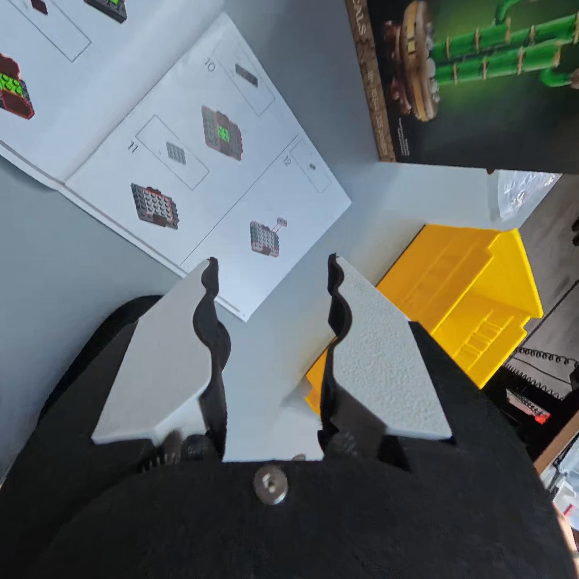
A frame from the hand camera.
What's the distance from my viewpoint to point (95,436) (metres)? About 0.060 m
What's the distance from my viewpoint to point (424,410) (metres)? About 0.068 m
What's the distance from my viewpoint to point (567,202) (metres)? About 2.227 m
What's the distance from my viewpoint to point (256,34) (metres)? About 0.215 m
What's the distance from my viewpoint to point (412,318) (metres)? About 0.332 m
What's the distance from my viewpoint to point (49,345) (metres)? About 0.230 m
